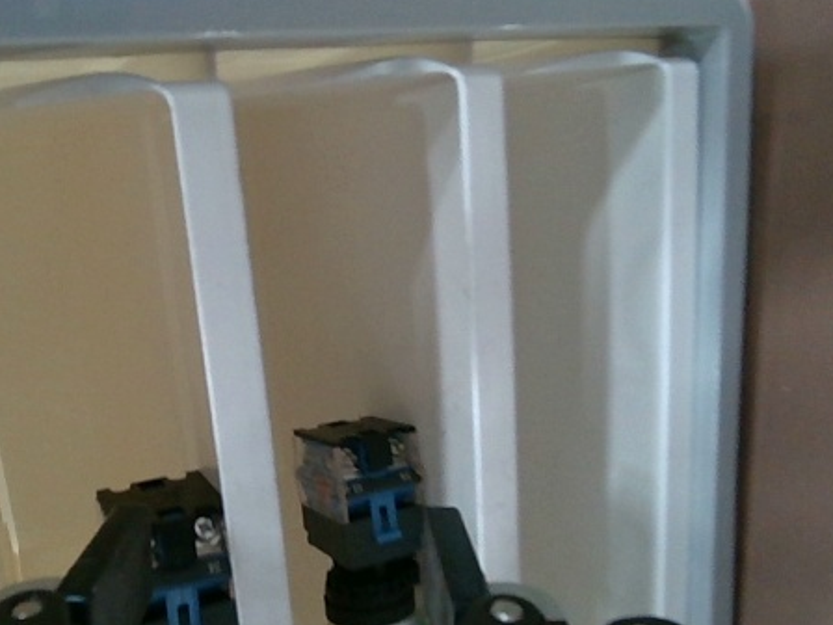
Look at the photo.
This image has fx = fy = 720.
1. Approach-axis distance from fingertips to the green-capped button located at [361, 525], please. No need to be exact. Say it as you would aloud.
two inches
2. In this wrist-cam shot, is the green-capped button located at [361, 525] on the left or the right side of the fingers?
right
